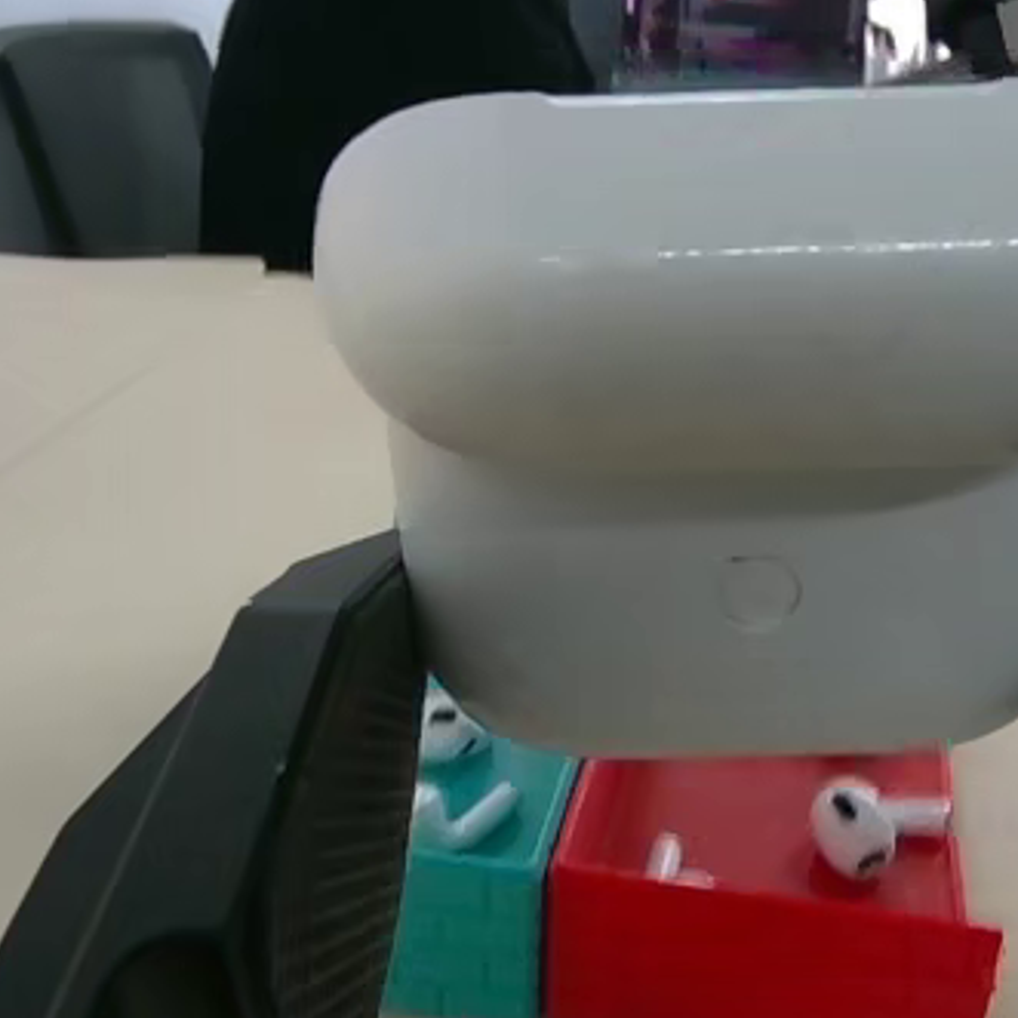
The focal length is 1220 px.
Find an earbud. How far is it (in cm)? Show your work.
Position in the image: (853, 822)
Opposite edges: (881, 795), (881, 871)
Span in pixels = 871 - 795 = 76 px
Physical span ≈ 1.6 cm
Distance = focal length × physical span / span in pixels = 1220 × 1.6 / 76 = 25.7 cm
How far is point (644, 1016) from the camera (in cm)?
22.3
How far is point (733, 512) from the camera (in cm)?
8.3
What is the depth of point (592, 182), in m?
0.073
